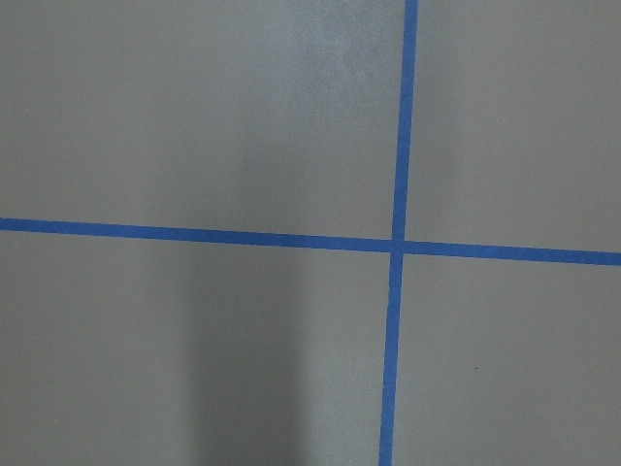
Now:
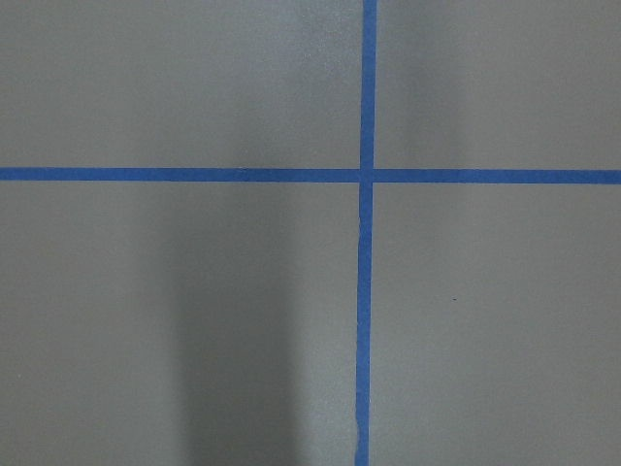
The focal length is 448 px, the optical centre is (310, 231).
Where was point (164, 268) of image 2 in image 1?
[201, 324]
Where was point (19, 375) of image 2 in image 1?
[55, 420]
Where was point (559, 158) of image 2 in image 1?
[578, 240]
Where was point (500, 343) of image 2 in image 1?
[518, 411]
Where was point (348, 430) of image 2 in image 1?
out of view
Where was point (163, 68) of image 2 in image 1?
[211, 137]
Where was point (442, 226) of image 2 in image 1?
[467, 298]
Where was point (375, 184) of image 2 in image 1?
[405, 255]
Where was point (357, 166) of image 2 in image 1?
[389, 237]
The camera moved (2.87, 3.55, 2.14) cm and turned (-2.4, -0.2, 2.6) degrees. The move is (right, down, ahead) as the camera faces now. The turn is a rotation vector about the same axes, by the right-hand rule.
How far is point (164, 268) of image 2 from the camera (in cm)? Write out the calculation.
In image 1: (201, 324)
Lens distortion: small
Corrected for the turn = (201, 324) rotated by (2.4, 0.2, -2.6) degrees = (207, 309)
Parallax in x = 207 - 164 = 43 px
Pixels from centre = 207 - 310 = -103 px
Depth = (focal length × move right - pixels from centre × move ahead) / parallax = (448 × 2.87 - (-103) × 2.14) / 43 = (1285.76 - (-220.42)) / 43 = 1506.18 / 43 = 35.0 cm
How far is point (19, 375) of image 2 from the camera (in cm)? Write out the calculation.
In image 1: (55, 420)
Lens distortion: small
Corrected for the turn = (55, 420) rotated by (2.4, 0.2, -2.6) degrees = (70, 409)
Parallax in x = 70 - 19 = 51 px
Pixels from centre = 70 - 310 = -240 px
Depth = (focal length × move right - pixels from centre × move ahead) / parallax = (448 × 2.87 - (-240) × 2.14) / 51 = (1285.76 - (-513.6)) / 51 = 1799.36 / 51 = 35.3 cm
